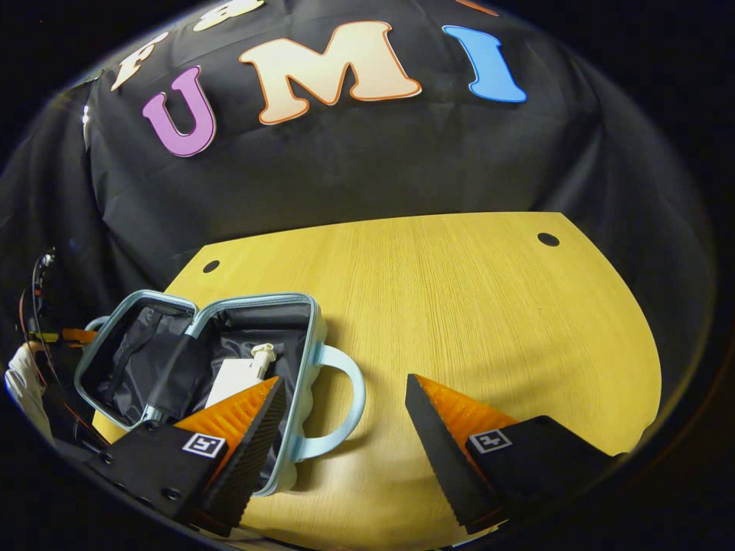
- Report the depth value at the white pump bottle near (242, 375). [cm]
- 28.3 centimeters.
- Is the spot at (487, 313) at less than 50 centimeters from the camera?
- Yes.
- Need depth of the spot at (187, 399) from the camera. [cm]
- 24.1 centimeters.
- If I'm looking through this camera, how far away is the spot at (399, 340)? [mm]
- 338 millimeters.
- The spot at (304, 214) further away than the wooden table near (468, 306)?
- Yes.
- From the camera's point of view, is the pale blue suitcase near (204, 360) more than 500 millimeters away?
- No.
